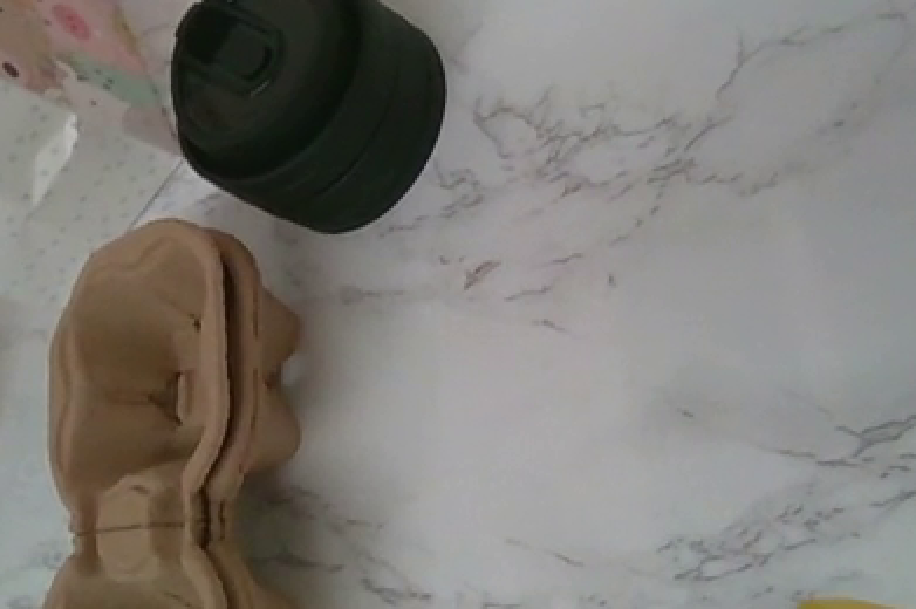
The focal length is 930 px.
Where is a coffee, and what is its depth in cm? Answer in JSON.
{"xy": [312, 97], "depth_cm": 30.5}
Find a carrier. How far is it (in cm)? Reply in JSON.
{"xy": [167, 535], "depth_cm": 30.3}
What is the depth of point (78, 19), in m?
0.47
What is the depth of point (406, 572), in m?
0.30
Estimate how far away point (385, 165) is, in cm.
32.6
